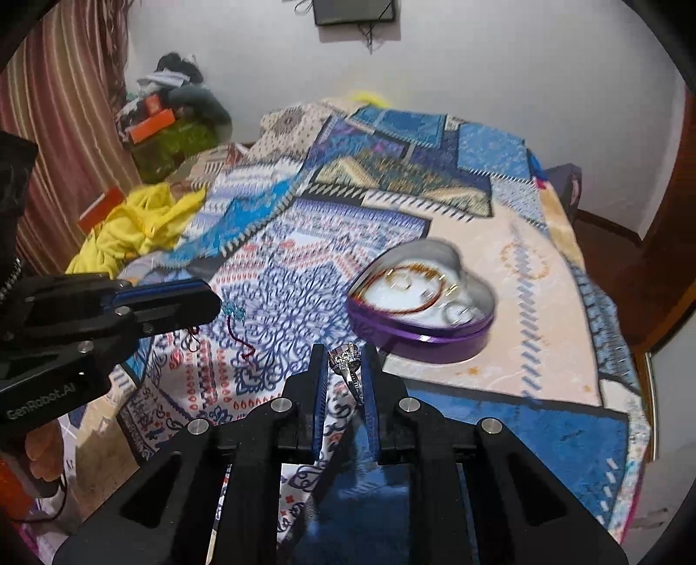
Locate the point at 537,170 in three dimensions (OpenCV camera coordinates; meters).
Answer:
(0.500, -0.294, 0.489)

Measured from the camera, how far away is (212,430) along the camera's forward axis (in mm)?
64

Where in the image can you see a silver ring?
(345, 363)

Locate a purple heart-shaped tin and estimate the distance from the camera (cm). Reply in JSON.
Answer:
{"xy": [419, 299], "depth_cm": 18.2}

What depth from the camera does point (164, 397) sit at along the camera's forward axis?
14.5 cm

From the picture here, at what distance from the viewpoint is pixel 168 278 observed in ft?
0.728

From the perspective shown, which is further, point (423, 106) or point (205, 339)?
point (423, 106)

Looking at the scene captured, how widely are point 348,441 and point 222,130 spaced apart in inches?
76.28

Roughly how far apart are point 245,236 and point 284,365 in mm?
155

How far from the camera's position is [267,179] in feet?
1.745

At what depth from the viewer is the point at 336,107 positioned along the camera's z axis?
62.2 cm

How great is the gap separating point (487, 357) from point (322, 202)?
25.5 centimetres

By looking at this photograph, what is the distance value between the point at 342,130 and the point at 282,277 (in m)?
0.462

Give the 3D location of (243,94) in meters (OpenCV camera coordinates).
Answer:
(-0.585, -1.188, 1.263)

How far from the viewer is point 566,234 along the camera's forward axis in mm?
395

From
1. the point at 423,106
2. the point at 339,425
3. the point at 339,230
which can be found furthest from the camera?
the point at 423,106

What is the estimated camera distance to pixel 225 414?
0.149 metres

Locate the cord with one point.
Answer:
(231, 329)

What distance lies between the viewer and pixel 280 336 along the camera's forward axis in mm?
199

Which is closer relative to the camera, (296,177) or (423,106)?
(296,177)
